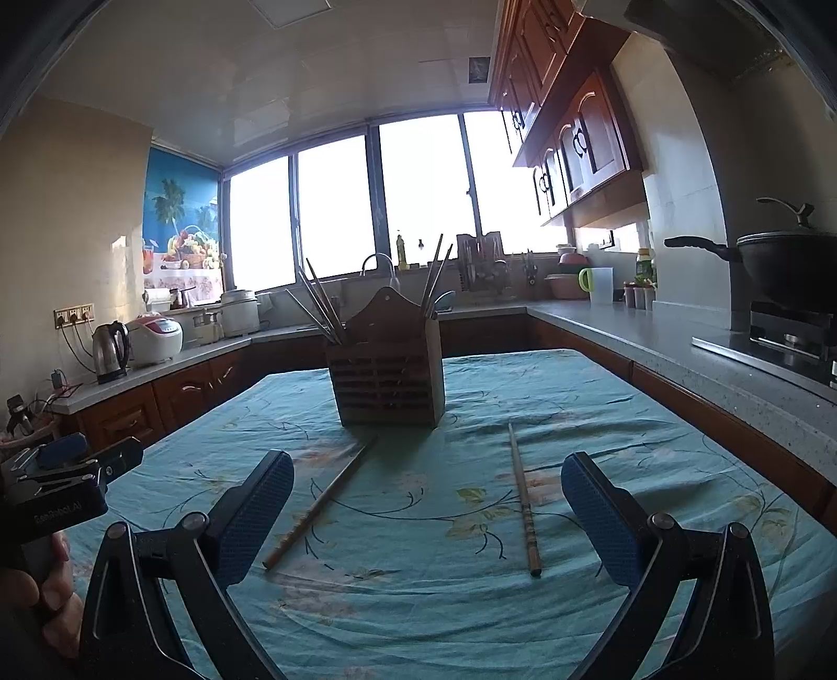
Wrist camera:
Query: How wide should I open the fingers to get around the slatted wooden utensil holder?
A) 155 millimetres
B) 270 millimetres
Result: A)
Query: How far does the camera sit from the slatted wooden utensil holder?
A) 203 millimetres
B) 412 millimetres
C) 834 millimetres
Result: B)
